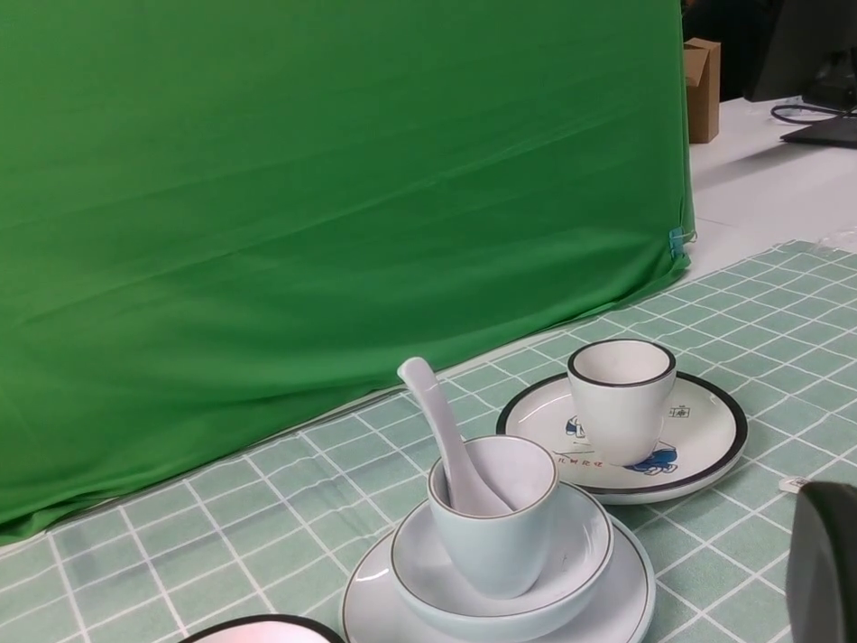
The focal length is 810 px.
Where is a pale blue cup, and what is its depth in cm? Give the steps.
Location: (495, 545)
Edges: (483, 594), (496, 435)
Span in pixels = √((496 − 483)² + (594 − 435)²) = 160 px
True span ≈ 9.0 cm
Depth = focal length × true span / span in pixels = 810 × 9.0 / 160 = 45.6 cm
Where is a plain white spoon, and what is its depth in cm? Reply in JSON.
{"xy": [475, 499], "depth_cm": 48.0}
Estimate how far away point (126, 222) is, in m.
0.581
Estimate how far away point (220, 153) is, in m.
0.608
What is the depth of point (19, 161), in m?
0.530
